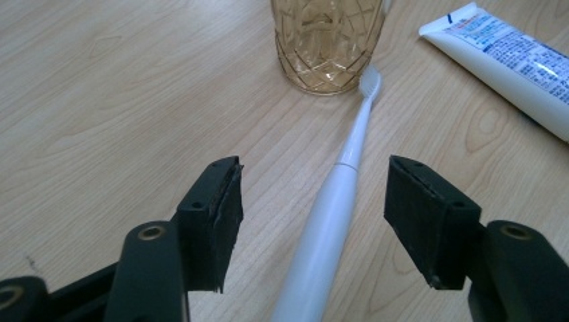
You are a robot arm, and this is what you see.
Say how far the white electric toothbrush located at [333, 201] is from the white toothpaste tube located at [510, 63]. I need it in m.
0.158
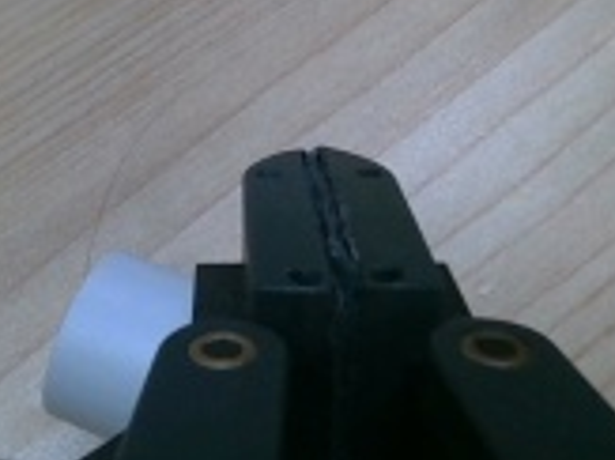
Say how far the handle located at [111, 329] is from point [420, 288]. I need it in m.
0.038
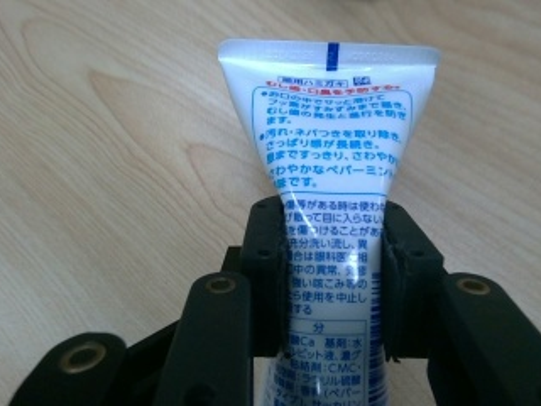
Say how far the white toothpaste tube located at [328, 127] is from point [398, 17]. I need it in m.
0.096
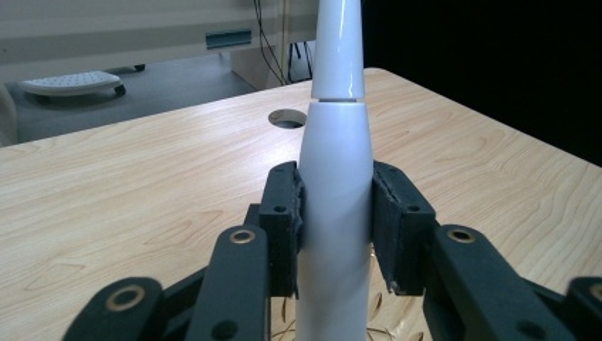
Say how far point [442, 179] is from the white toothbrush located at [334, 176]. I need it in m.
0.252
